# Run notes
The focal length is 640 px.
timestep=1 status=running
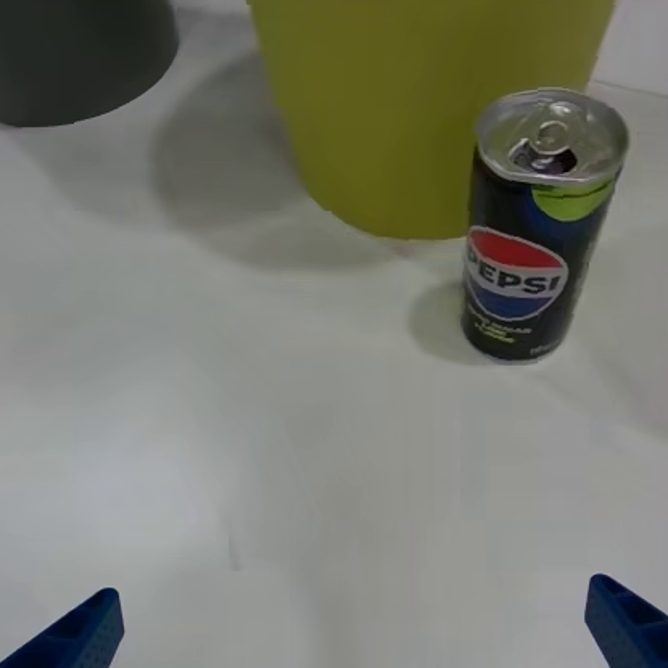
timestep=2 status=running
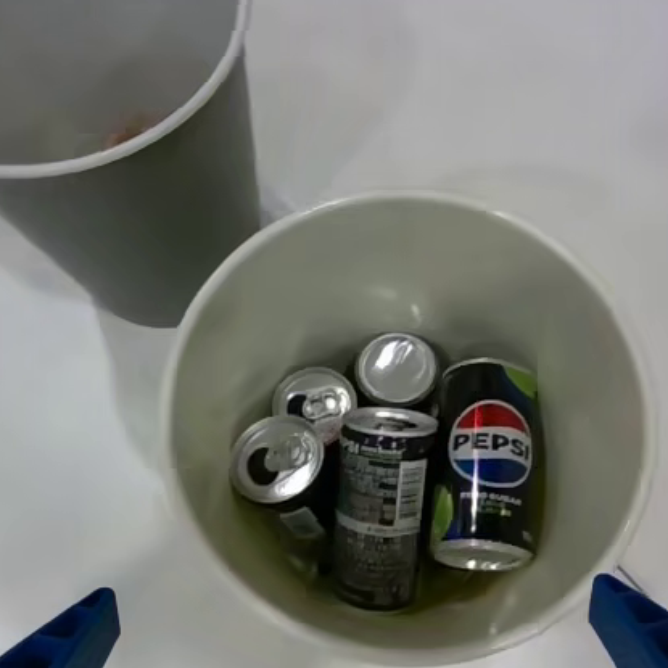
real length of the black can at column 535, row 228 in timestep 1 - 0.111 m
